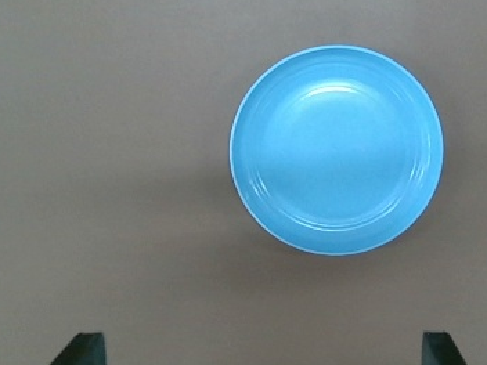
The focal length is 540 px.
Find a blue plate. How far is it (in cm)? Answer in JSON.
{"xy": [336, 136], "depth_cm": 51.2}
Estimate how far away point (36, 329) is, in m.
0.54
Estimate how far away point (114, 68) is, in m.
0.51
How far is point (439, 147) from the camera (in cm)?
49.4
